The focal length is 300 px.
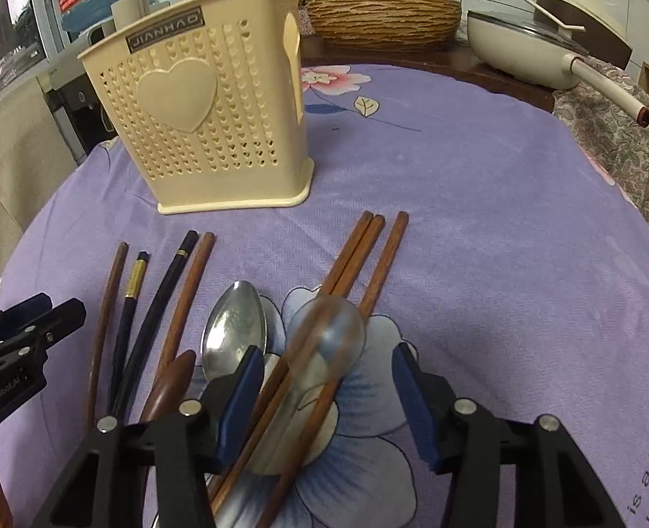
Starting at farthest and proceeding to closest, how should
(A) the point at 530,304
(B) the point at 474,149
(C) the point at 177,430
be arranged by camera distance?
(B) the point at 474,149 → (A) the point at 530,304 → (C) the point at 177,430

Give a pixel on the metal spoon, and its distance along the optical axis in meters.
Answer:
(234, 319), 0.135 meters

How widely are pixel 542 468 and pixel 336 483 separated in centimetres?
8.7

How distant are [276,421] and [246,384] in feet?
0.144

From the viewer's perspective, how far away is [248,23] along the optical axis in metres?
0.110

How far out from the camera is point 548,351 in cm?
11.7

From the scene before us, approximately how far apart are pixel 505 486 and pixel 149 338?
0.201m

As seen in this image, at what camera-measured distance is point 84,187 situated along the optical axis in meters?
0.290

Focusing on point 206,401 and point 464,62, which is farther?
point 464,62

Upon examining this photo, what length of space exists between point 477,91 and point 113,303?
18.76 inches

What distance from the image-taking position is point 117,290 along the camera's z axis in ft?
0.588

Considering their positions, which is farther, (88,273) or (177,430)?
(88,273)

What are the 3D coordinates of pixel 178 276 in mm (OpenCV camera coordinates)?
(-96, 8, 181)

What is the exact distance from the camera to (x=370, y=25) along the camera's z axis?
18.33 inches

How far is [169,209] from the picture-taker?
22.2cm

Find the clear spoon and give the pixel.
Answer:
[325,334]

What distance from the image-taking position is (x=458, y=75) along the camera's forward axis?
1.462ft

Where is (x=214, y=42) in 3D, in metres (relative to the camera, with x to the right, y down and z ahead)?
(-0.058, -0.117, 0.118)

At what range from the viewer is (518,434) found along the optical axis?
2.36 inches
